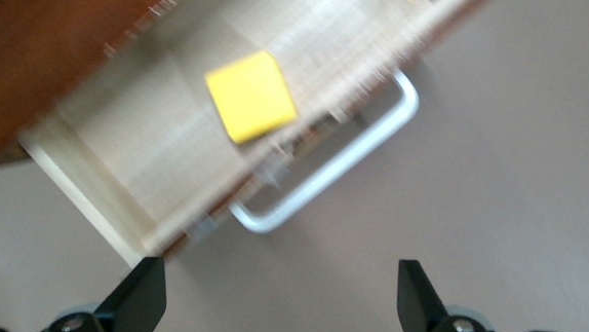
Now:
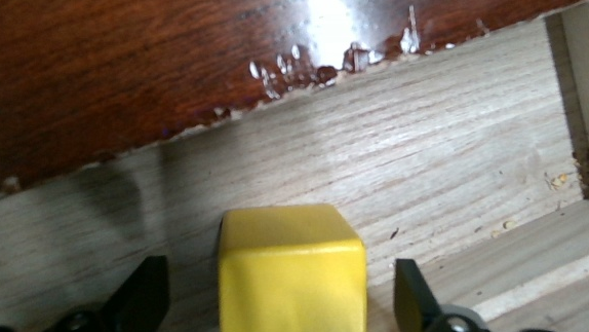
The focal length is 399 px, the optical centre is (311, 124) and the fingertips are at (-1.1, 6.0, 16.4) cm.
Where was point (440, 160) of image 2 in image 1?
[327, 13]
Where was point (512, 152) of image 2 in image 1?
out of view
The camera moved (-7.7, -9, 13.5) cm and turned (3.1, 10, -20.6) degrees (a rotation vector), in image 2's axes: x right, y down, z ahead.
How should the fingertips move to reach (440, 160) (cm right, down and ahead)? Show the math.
Match in image 1: (327, 13)
Lens distortion: small
Corrected for the turn = (327, 13) rotated by (-3.1, -10, 20.6) degrees = (293, 36)
Disparity in x = 293 − 440 = -147 px
Pixels from centre = 293 − 311 = -18 px
Depth = (focal length × move right − pixels from centre × move ahead) ÷ disparity = (399 × (-7.7) − (-18) × 13.5) ÷ (-147) = (-3072.3 − (-243)) ÷ (-147) = -2829.3 ÷ (-147) = 19.2 cm
Right of the camera = (x − centre x) × depth ÷ focal length = (440 − 311) × 19.2 ÷ 399 = 6.2 cm
Down from the camera = (y − centre y) × depth ÷ focal length = (160 − 124) × 19.2 ÷ 399 = 1.7 cm
Offset = (right, down, depth) − fingertips = (6.2, 1.7, 19.2) − (-1.1, 6.0, 16.4) = (7.3, -4.3, 2.8) cm
Is that point where the fingertips would close? no
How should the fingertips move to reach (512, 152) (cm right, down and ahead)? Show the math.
Match in image 1: out of view, so can't triangulate
Depth by eye ≈ 19.8 cm
Right of the camera = (x − centre x) × depth ÷ focal length = (512 − 311) × 19.8 ÷ 399 = 10.0 cm
Down from the camera = (y − centre y) × depth ÷ focal length = (152 − 124) × 19.8 ÷ 399 = 1.4 cm
Offset = (right, down, depth) − fingertips = (10.0, 1.4, 19.8) − (-1.1, 6.0, 16.4) = (11.1, -4.6, 3.4) cm
Is that point where the fingertips would close? no
